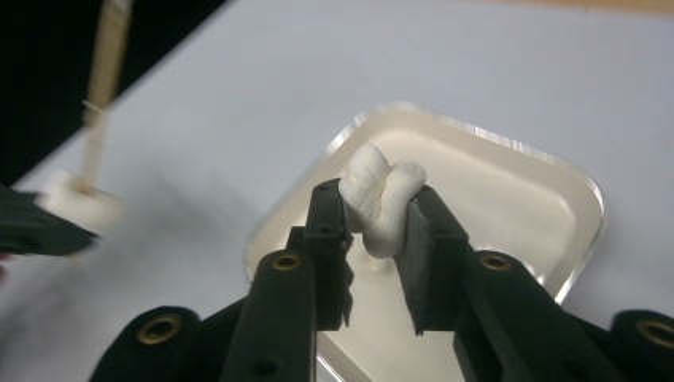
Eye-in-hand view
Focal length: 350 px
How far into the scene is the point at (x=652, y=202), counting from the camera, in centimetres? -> ~16.5 centimetres.
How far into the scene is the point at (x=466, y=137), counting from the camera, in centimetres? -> ~20.2 centimetres.
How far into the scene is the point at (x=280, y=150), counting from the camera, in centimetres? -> ~26.9 centimetres.
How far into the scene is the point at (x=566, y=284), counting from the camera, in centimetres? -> ~14.3 centimetres.
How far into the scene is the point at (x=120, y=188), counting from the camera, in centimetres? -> ~31.0 centimetres.
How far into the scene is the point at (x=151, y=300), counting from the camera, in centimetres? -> ~23.3 centimetres.
